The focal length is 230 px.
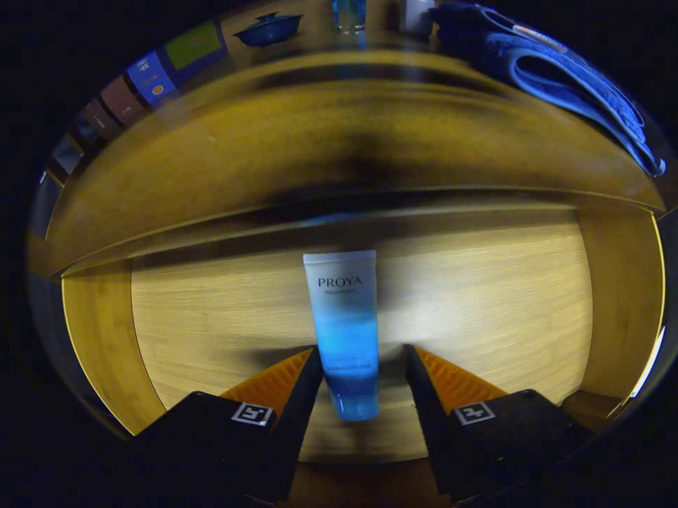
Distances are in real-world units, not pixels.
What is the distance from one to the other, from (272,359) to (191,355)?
0.083 meters

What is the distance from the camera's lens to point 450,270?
0.141m

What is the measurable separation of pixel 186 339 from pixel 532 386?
30.5cm

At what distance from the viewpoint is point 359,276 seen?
109mm

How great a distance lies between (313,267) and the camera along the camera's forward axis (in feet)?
0.360

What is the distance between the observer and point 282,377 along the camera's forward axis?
0.317 ft

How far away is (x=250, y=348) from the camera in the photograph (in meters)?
0.146

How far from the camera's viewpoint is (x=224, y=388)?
143 mm

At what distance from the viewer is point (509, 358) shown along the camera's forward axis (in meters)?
0.122

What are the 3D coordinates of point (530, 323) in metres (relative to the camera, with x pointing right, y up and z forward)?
(0.144, -0.060, 0.124)

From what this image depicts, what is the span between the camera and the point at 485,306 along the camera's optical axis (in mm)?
133

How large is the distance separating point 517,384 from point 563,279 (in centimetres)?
11.2

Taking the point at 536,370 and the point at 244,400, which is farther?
the point at 536,370

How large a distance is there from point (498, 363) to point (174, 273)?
276mm

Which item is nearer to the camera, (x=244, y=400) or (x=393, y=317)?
(x=244, y=400)

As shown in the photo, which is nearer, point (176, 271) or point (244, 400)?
point (244, 400)

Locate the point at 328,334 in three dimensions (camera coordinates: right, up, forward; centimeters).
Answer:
(-0.6, -4.8, 11.3)
